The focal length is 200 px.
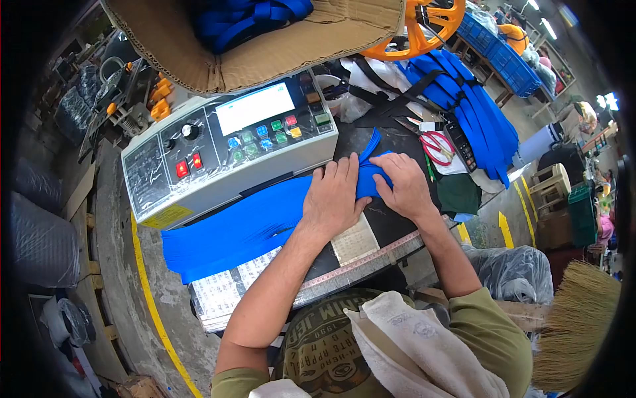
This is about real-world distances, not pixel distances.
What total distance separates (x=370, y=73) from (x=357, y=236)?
45.9cm

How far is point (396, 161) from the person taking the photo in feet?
1.203

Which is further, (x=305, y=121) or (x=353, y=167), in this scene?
(x=353, y=167)

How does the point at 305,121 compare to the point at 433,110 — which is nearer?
the point at 305,121

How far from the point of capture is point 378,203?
0.415m

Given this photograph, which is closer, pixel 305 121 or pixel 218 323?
pixel 305 121

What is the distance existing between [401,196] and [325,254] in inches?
7.16

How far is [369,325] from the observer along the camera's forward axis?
0.237m

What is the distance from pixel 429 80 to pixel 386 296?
1.879 ft

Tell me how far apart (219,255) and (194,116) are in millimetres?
255

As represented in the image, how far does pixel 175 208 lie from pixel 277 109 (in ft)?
0.797

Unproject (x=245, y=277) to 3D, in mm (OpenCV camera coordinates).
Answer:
(-151, 137, 365)

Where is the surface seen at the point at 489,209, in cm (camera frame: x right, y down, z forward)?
(123.3, 0.9, 110.4)

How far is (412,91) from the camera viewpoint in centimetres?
46.1

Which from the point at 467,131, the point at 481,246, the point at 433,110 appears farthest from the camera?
the point at 481,246

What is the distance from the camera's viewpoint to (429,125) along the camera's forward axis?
456 mm

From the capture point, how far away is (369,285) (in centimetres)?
48.8

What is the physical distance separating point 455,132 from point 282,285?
55.1 cm

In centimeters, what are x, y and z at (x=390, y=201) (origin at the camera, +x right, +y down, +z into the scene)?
(13.2, -1.3, 37.7)

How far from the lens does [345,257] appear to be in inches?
15.09

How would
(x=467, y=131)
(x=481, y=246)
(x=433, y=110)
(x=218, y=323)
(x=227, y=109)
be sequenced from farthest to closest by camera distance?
(x=481, y=246) → (x=433, y=110) → (x=467, y=131) → (x=218, y=323) → (x=227, y=109)

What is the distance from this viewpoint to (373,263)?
38.3 cm

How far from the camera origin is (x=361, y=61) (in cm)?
48.1
